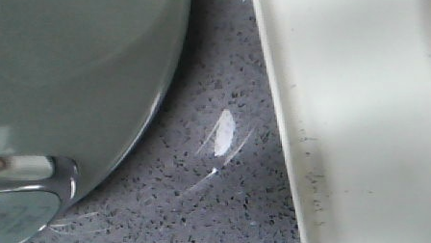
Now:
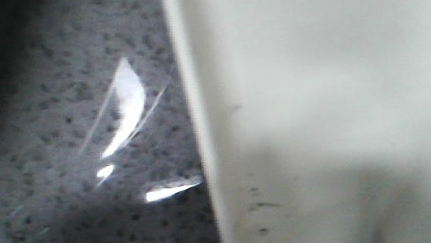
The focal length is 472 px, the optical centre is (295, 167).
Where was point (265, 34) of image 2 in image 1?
[307, 45]
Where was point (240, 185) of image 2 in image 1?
[295, 126]
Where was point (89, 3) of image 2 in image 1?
[223, 36]
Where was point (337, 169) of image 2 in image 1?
[347, 115]
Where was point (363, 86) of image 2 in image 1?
[359, 69]
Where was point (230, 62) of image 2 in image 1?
[290, 60]
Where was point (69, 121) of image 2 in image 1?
[209, 95]
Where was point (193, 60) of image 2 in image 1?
[272, 60]
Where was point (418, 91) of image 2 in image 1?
[389, 70]
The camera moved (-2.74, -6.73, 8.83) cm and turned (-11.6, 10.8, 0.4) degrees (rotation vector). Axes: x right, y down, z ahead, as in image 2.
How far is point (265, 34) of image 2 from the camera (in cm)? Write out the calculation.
Match in image 1: (307, 45)
Lens distortion: small
Without the rotation = (307, 45) rotated by (11.6, -10.8, -0.4) degrees = (213, -67)
Disparity in y = -67 - 34 = -101 px
Pixels from centre = -67 - 167 = -234 px
Depth = (focal length * move down - pixels from centre * move ahead) / disparity = (472 * (-6.73) - (-234) * 8.83) / (-101) = (-3176.56 - (-2066.22)) / (-101) = -1110.34 / (-101) = 11.0 cm
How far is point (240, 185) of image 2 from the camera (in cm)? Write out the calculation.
Match in image 1: (295, 126)
Lens distortion: small
Without the rotation = (295, 126) rotated by (11.6, -10.8, -0.4) degrees = (202, 25)
Disparity in y = 25 - 185 = -160 px
Pixels from centre = 25 - 167 = -142 px
Depth = (focal length * move down - pixels from centre * move ahead) / disparity = (472 * (-6.73) - (-142) * 8.83) / (-160) = (-3176.56 - (-1253.86)) / (-160) = -1922.7 / (-160) = 12.0 cm
